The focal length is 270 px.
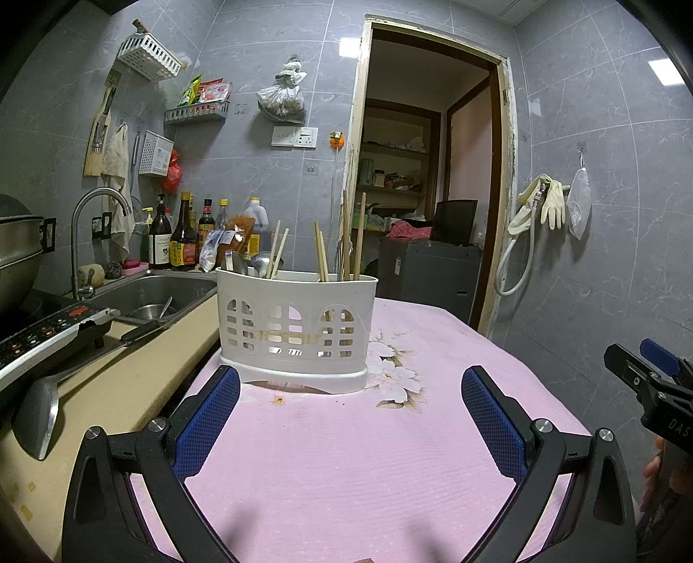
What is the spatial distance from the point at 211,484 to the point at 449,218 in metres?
1.80

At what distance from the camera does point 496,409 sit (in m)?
0.07

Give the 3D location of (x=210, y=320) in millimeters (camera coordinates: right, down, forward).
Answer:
(-245, 51, 428)

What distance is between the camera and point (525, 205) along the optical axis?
0.89 m

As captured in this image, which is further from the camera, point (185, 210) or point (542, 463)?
point (185, 210)

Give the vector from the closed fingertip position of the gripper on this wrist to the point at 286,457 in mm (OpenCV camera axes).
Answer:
(-51, 103, 57)

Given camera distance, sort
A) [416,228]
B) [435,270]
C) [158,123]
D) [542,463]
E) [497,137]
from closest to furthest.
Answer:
[542,463], [158,123], [497,137], [435,270], [416,228]

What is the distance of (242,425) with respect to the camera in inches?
8.49

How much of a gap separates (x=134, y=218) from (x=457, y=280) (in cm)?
158.3

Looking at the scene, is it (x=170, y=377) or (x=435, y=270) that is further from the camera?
(x=435, y=270)

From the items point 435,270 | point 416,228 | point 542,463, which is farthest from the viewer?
point 416,228

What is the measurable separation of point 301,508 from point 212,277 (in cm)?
73.1

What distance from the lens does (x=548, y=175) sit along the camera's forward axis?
81.7 cm

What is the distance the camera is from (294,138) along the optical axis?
2.825ft

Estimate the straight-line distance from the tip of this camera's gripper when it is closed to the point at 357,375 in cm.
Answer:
17.6

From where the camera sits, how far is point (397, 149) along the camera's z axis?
81.33 inches

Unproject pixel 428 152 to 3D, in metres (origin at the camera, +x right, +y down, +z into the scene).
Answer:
(0.714, -1.239, 2.047)

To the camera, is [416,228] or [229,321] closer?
[229,321]

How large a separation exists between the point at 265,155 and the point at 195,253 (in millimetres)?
443

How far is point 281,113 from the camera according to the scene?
30.42 inches

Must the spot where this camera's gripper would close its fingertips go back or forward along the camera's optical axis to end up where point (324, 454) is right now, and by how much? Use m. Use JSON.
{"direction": "forward", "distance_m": 0.066}

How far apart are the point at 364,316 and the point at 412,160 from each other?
90.38 inches

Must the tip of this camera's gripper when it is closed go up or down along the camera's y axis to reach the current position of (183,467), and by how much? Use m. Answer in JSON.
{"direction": "down", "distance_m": 0.018}

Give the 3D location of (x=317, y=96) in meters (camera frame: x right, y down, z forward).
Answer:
(-0.118, -0.759, 0.825)

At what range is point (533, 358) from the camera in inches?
35.43

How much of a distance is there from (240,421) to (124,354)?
0.21m

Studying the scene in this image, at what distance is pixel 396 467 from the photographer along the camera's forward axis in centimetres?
18.8
